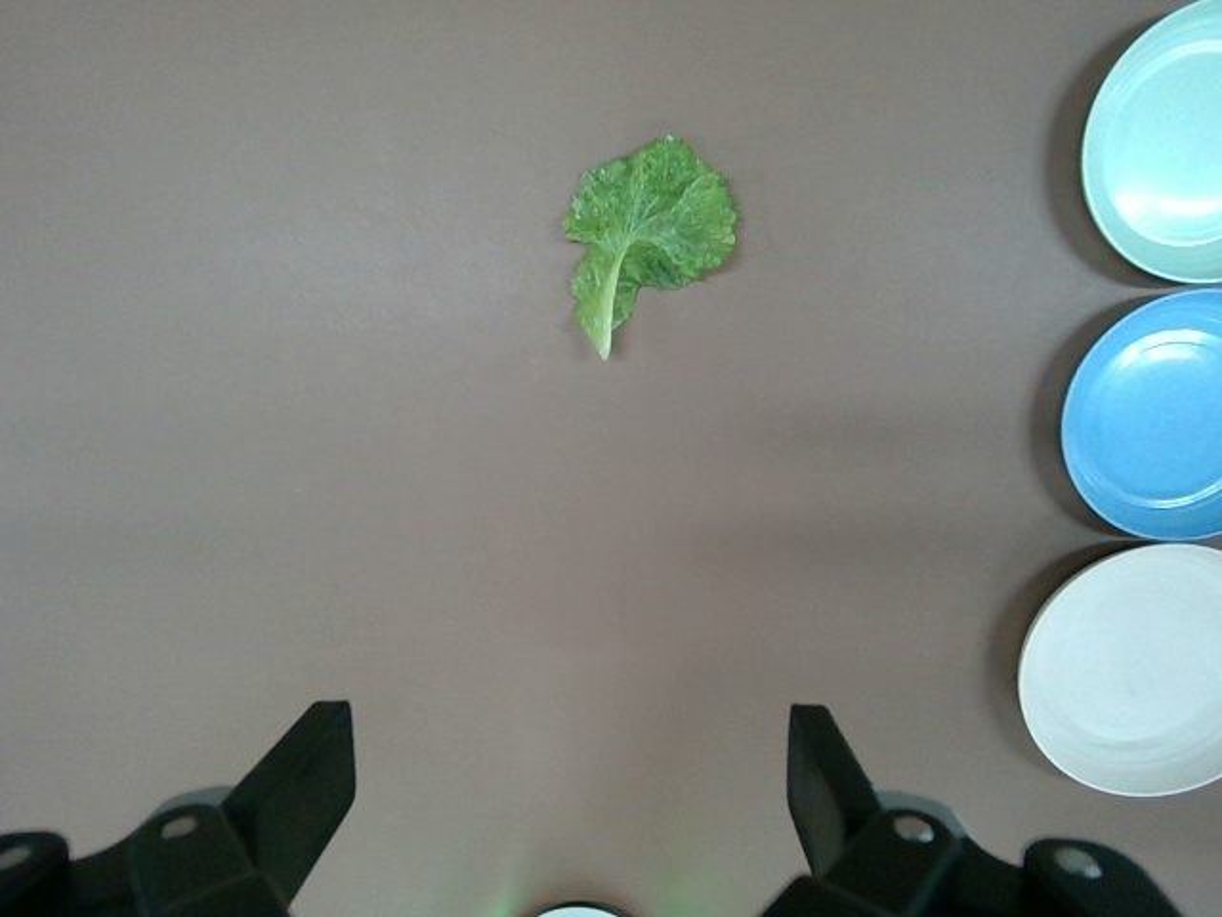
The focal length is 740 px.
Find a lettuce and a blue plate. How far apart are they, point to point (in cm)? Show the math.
Lettuce: at (652, 214), depth ≈ 56.5 cm
Blue plate: at (1142, 402), depth ≈ 58.6 cm
Difference across the image ≈ 41.8 cm
Depth difference = 58.6 - 56.5 = 2.1 cm
Straight-line distance = √(difference across the image² + depth difference²) = √(41.8² + 2.1²) = 41.9 cm
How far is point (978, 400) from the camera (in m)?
0.600
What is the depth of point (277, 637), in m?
0.661
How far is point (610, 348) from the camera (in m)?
0.584
